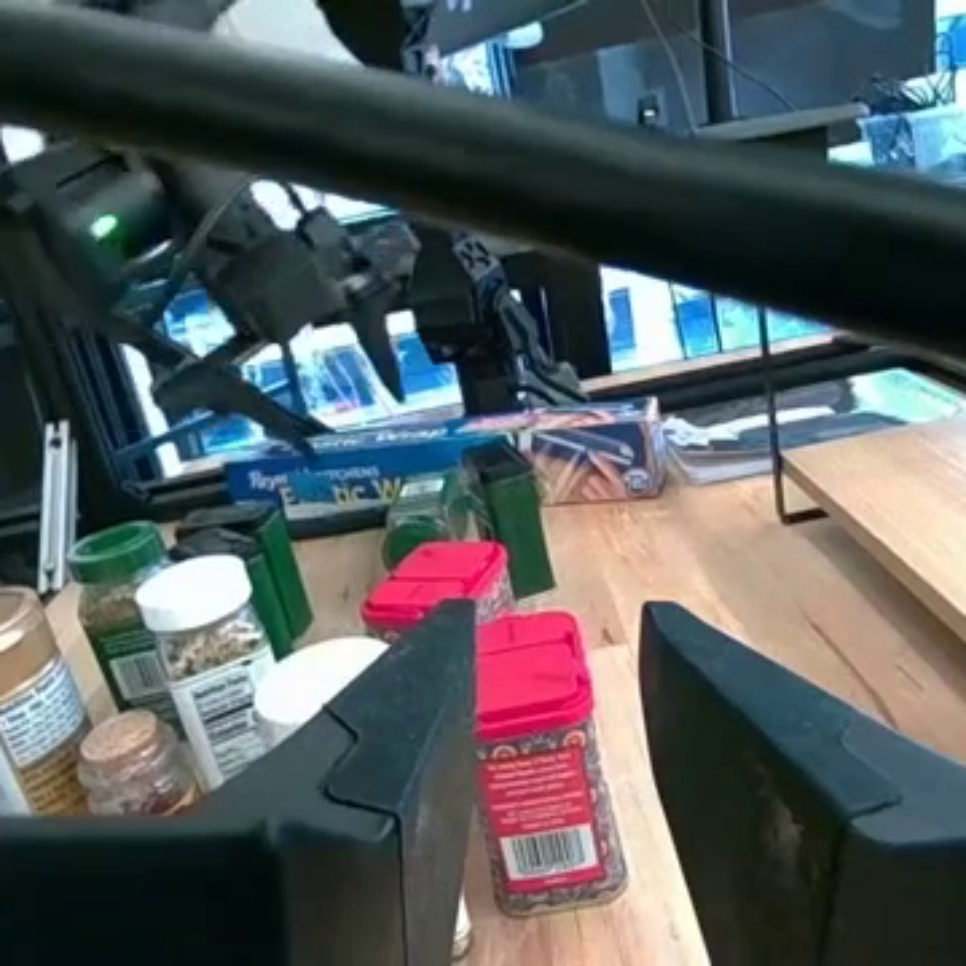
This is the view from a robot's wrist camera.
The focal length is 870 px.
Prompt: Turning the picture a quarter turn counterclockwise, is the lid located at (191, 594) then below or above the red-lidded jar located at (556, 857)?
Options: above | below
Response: below

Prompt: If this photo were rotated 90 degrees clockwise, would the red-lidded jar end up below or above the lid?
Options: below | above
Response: below

